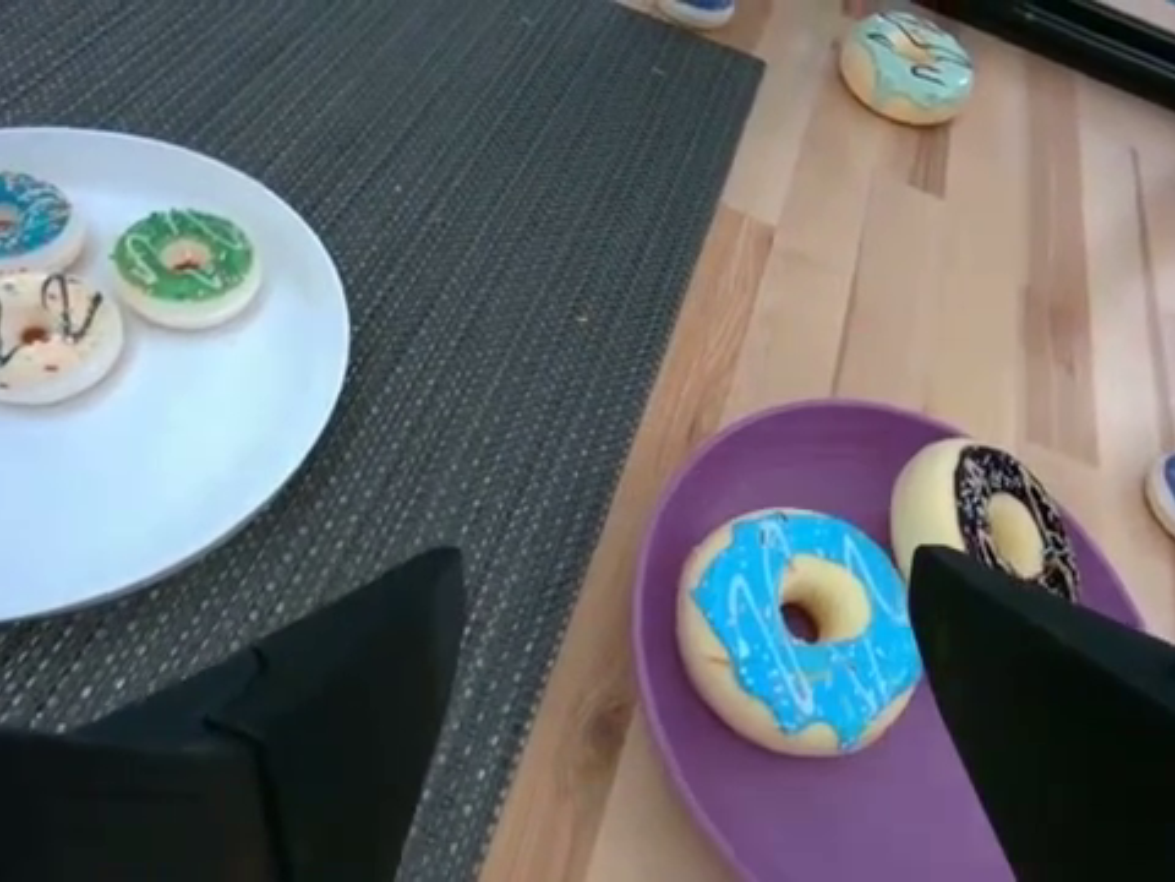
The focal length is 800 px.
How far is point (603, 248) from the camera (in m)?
0.36
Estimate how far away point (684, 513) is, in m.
0.28
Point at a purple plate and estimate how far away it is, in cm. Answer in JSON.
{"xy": [865, 817], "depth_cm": 25.0}
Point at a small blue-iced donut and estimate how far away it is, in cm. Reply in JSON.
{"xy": [809, 689], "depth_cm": 23.9}
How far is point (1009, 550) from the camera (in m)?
0.27
